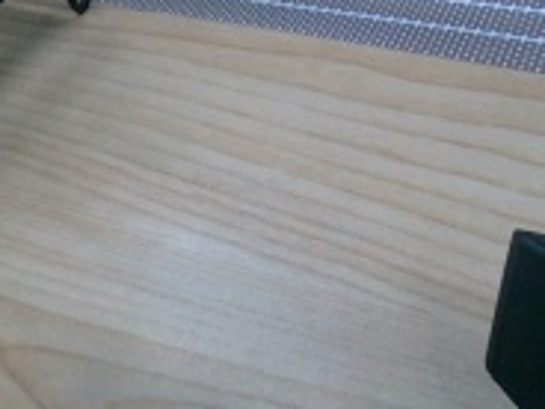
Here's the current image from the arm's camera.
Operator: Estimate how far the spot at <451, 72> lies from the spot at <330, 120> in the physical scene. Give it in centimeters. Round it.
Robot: Estimated: 3cm.
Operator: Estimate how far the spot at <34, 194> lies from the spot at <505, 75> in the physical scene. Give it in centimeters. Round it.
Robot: Estimated: 13cm.
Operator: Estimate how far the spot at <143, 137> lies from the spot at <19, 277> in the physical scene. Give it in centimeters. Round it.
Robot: Estimated: 5cm.
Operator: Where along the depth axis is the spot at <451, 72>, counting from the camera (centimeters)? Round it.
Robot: Its depth is about 18cm.
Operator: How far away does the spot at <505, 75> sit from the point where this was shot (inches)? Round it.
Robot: Roughly 7in.
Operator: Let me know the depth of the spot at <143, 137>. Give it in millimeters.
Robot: It's 177mm away.
